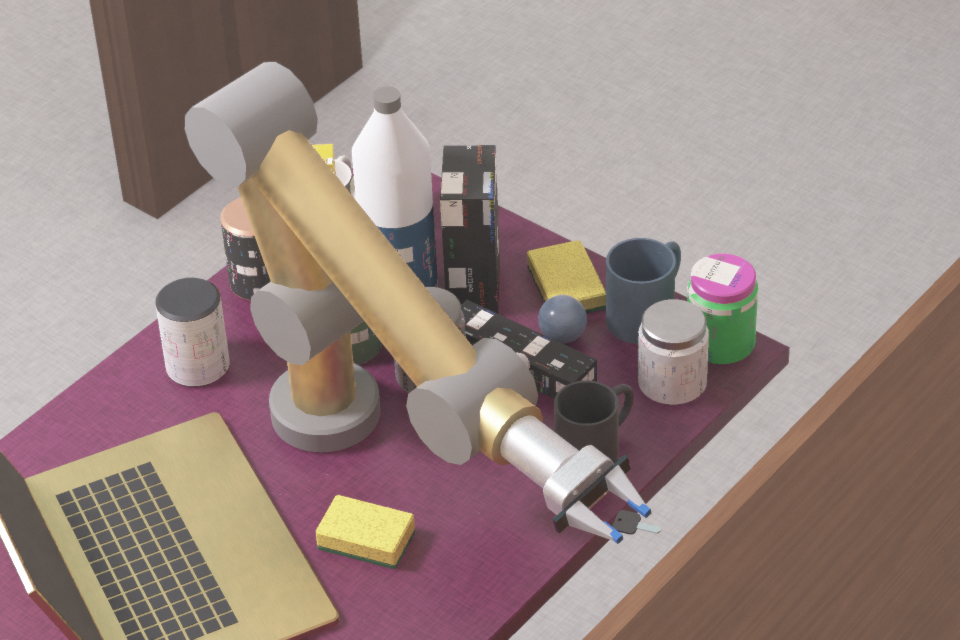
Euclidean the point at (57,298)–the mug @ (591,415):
6 ft
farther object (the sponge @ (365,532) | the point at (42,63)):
the point at (42,63)
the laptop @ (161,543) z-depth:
9 ft
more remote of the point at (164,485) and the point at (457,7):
the point at (457,7)
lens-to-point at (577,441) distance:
9 ft
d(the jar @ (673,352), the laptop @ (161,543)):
2 ft
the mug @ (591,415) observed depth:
9 ft
